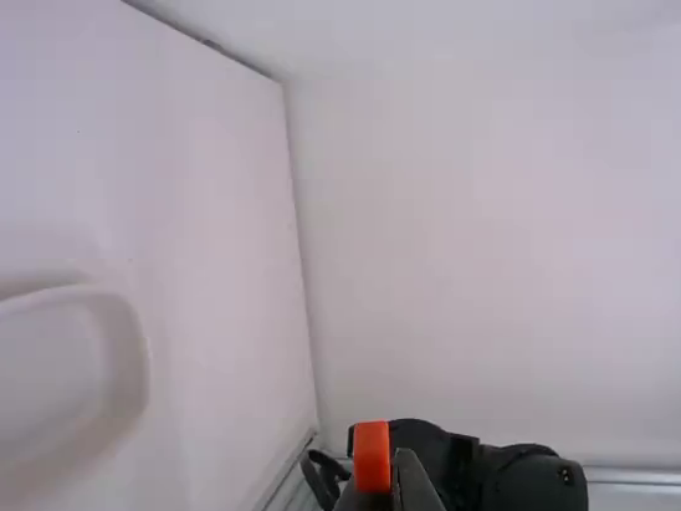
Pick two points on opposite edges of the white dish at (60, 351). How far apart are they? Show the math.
Physical size ≈ 14.8 cm
Opposite edges: (62, 287), (62, 480)
Size in pixels = 480 - 287 = 193 px
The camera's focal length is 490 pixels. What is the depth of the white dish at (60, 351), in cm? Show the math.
Distance = focal length * physical size / size in pixels = 490 * 14.8 / 193 = 37.6 cm
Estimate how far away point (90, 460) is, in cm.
39.2
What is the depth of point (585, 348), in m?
0.92
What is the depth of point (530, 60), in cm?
83.3
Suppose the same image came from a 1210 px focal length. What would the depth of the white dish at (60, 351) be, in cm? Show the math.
Distance = focal length * physical size / size in pixels = 1210 * 14.8 / 193 = 92.8 cm
